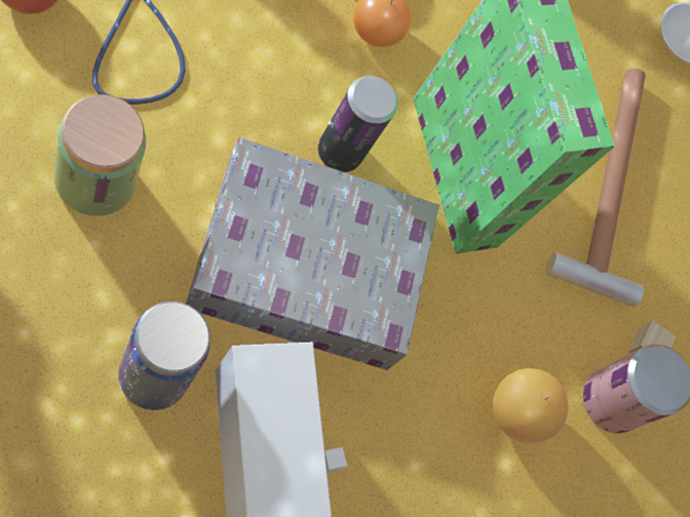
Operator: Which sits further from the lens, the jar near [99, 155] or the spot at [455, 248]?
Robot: The spot at [455, 248].
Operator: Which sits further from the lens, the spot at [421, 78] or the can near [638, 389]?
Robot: The spot at [421, 78].
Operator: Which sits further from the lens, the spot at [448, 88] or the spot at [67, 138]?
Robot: The spot at [448, 88].
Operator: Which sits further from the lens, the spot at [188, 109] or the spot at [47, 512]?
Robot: The spot at [188, 109].
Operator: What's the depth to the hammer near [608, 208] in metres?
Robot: About 1.30 metres.
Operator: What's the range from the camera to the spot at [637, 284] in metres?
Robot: About 1.28 metres.
